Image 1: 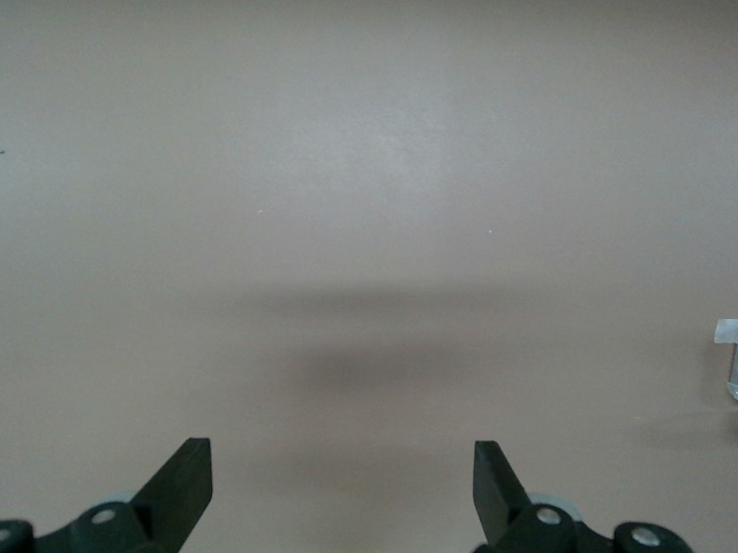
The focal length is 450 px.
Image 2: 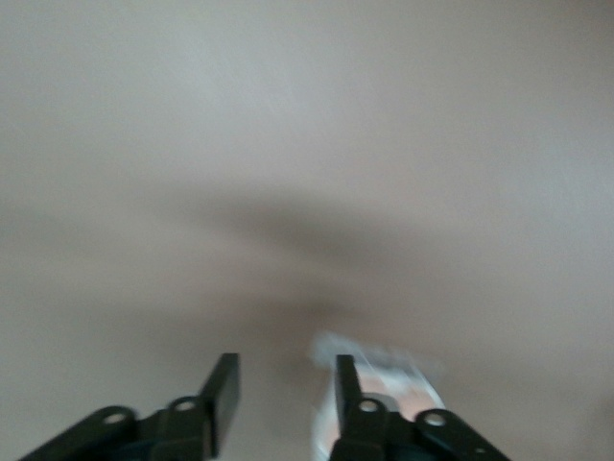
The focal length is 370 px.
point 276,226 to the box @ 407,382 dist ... 192 millimeters
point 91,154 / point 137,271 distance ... 105 millimeters
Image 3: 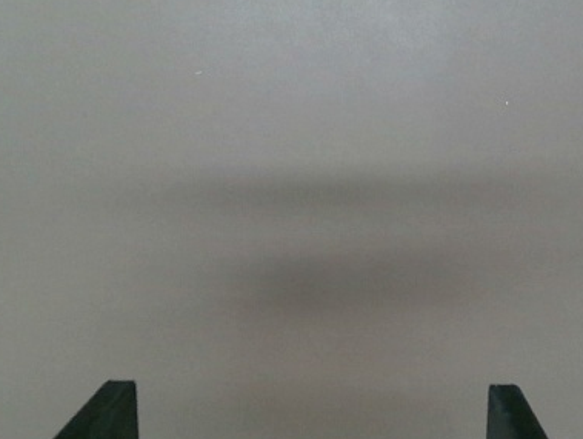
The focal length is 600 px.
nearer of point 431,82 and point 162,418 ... point 431,82
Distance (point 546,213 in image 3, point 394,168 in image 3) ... 148 millimeters
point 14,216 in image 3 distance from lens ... 585 millimeters
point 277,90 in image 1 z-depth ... 512 millimeters
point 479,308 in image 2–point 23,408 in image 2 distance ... 448 millimeters
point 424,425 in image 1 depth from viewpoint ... 576 millimeters
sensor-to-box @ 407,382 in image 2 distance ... 349 millimeters
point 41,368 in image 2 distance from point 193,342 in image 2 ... 141 millimeters
